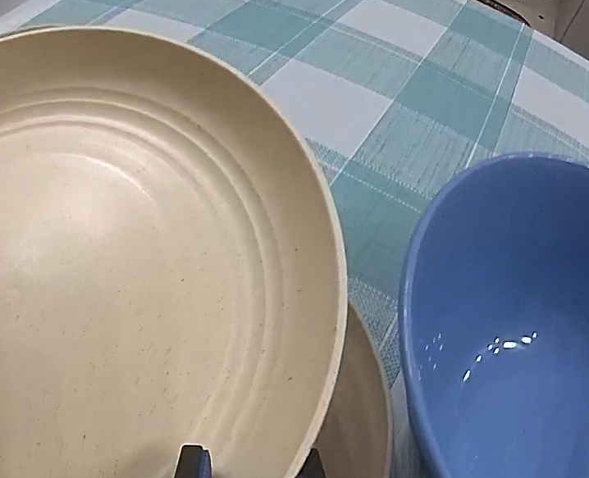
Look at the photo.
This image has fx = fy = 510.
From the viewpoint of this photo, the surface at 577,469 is 177mm away.
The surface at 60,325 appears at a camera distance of 143mm.
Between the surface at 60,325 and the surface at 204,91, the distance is 92mm.
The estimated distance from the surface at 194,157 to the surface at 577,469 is 201mm.
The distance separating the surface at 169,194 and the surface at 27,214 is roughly 50mm.
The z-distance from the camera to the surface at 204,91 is 169mm.
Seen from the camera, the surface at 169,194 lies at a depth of 166mm.
